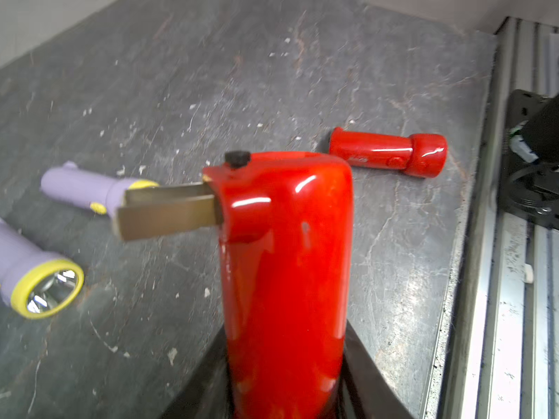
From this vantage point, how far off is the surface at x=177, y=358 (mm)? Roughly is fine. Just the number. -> 205
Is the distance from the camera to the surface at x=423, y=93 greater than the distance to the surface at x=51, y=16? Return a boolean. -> False
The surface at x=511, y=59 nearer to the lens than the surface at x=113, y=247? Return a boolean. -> False
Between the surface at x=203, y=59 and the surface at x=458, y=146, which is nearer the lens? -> surface at x=458, y=146
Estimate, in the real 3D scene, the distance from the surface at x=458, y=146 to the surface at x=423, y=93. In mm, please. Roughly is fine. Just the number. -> 97
